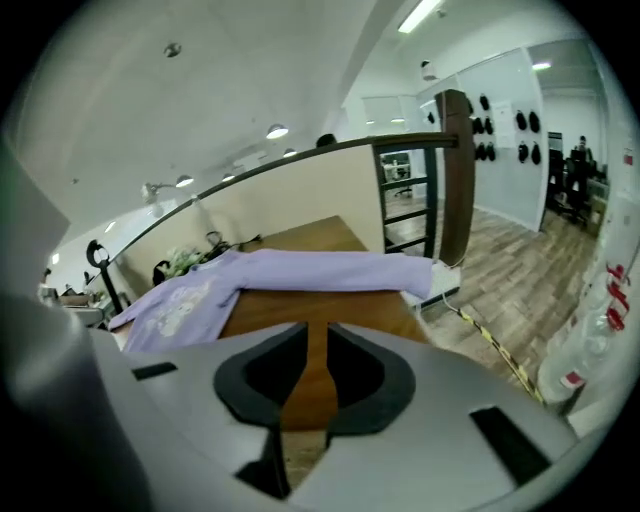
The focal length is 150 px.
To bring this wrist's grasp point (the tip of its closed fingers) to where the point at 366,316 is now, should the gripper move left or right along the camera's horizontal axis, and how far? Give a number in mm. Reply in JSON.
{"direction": "right", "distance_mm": 67}

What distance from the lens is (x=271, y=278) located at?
28.7 cm

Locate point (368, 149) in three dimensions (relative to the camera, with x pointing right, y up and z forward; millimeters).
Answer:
(194, 394, 515)

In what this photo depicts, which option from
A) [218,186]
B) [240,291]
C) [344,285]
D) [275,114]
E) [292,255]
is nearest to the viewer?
[344,285]

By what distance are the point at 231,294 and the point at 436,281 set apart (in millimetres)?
1181

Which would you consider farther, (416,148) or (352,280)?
(416,148)

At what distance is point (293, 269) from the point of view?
11.89 inches

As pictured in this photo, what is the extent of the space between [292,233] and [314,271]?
0.320 metres

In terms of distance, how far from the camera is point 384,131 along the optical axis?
2.540m

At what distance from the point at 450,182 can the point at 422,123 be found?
128.02 inches

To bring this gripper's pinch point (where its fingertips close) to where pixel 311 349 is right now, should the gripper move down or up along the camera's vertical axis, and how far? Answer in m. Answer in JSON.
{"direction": "down", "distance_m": 0.064}

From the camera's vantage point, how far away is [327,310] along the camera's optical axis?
205mm

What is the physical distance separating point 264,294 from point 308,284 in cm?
9.2

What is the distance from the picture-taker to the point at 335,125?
9.784ft

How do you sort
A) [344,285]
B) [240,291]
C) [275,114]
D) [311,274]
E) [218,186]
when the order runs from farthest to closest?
1. [275,114]
2. [218,186]
3. [240,291]
4. [311,274]
5. [344,285]

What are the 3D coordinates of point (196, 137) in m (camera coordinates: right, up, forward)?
(-3.112, 2.847, 2.647)

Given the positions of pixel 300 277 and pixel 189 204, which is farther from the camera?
pixel 189 204

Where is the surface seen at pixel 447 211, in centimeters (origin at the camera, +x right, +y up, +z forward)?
(78.3, 23.3, 74.5)

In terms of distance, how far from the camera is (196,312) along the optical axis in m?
0.259

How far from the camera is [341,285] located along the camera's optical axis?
236 mm

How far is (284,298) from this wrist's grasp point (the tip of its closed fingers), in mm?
158

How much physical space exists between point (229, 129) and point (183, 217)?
13.969 feet

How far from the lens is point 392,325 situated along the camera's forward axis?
0.156m

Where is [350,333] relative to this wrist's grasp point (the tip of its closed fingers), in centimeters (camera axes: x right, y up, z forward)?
(2.6, 0.1, -2.1)

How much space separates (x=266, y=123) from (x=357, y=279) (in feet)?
16.395

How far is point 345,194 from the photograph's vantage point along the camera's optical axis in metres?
0.584

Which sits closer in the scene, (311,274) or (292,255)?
(311,274)
